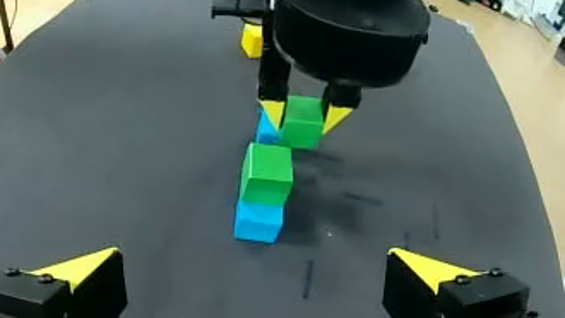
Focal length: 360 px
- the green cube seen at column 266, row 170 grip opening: 0.032 metres
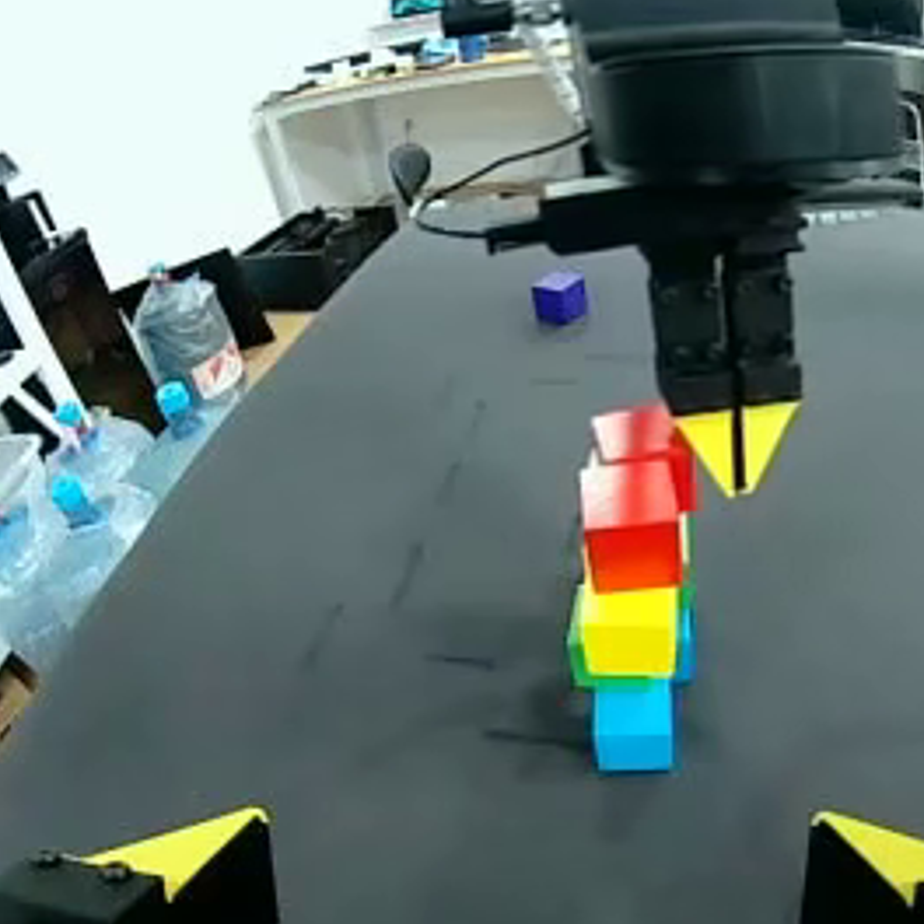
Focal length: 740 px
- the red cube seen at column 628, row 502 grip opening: 0.028 metres
